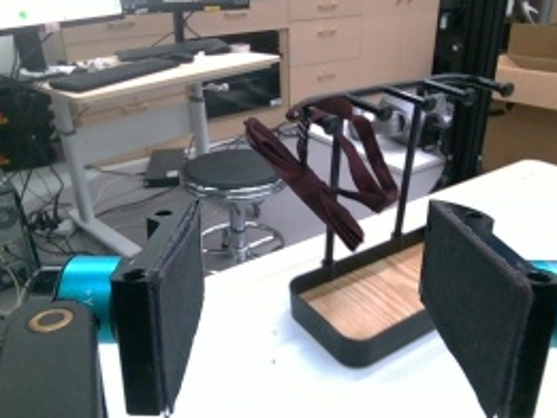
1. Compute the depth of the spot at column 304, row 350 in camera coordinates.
38.0 cm.
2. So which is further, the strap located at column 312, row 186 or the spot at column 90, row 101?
The spot at column 90, row 101.
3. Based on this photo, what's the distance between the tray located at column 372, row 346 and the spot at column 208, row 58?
156.7 cm.
